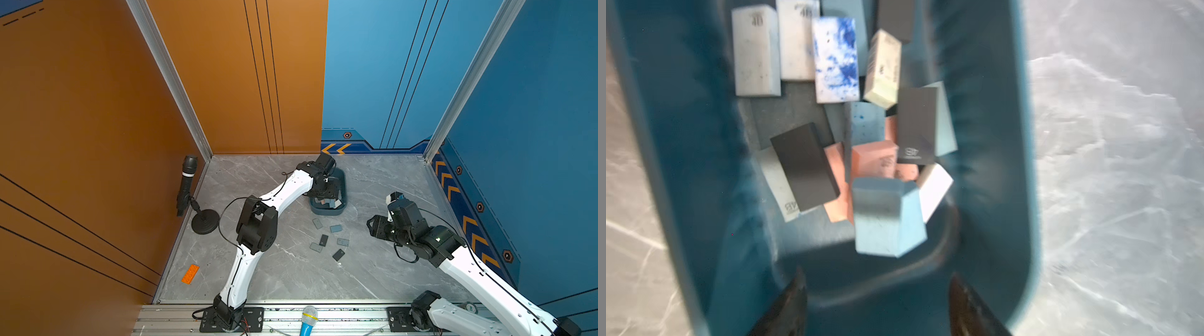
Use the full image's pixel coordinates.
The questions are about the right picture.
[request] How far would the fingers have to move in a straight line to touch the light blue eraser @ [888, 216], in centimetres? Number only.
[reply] 3
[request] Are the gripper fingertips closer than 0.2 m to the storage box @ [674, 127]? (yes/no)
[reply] yes
